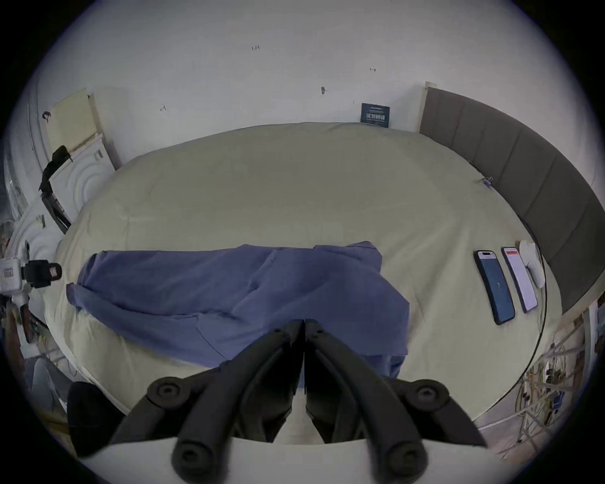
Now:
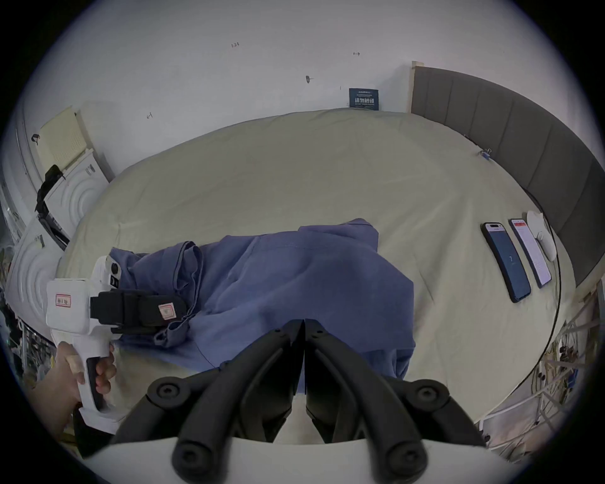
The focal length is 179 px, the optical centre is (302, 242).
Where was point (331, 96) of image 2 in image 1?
[344, 109]
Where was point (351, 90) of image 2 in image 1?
[363, 105]
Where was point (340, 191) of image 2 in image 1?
[349, 210]
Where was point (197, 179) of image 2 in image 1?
[209, 181]
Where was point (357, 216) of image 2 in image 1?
[364, 239]
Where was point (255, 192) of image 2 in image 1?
[269, 202]
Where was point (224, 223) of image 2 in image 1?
[238, 231]
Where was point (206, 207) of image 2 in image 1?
[220, 212]
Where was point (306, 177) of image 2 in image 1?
[318, 194]
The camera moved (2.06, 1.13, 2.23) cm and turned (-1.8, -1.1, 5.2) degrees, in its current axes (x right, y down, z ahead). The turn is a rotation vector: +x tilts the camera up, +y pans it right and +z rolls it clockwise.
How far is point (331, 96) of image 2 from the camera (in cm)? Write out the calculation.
Same point in image 1: (344, 109)
Lens distortion: too large to triangulate
Estimated depth ≈ 75.9 cm
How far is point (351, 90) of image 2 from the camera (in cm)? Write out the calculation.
Same point in image 1: (363, 105)
Lens distortion: too large to triangulate
Estimated depth ≈ 72.8 cm
